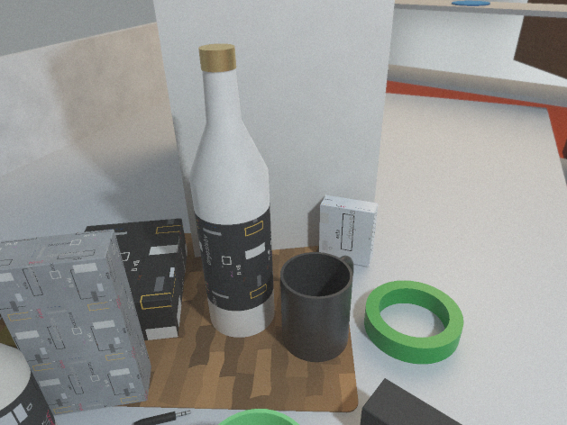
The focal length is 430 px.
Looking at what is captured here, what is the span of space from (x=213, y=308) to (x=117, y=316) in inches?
5.31

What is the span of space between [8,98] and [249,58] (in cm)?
61.4

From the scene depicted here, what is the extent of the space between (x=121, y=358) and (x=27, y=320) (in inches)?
3.29

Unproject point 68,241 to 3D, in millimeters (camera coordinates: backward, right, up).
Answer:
(-344, -172, -23)

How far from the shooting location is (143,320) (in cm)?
46.3

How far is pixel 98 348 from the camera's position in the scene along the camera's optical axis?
0.371 metres

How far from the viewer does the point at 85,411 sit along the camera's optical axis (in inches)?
16.13

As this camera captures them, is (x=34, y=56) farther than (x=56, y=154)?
No

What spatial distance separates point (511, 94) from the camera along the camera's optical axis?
1.132m

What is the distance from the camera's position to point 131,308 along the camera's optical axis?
1.276ft

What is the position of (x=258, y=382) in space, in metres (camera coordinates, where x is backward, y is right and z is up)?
(-0.430, -0.025, -0.170)

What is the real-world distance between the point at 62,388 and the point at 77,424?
0.040 meters

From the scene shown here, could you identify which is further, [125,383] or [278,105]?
[278,105]

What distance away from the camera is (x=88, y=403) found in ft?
1.323

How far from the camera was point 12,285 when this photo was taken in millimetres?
324

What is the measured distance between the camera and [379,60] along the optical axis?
49.9cm

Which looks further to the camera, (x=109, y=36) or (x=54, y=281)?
(x=109, y=36)
